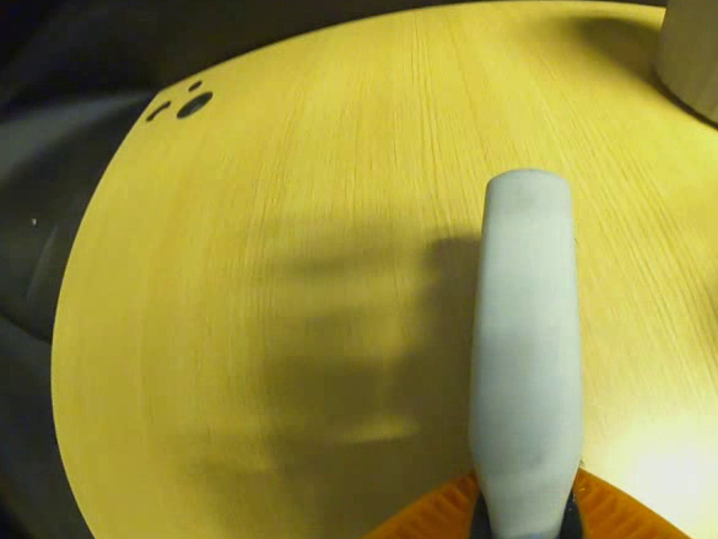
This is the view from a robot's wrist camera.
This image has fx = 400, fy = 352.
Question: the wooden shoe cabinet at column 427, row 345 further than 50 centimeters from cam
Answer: The camera can't see the wooden shoe cabinet from here.

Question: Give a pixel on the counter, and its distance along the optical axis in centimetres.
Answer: column 287, row 275, 21.6 centimeters

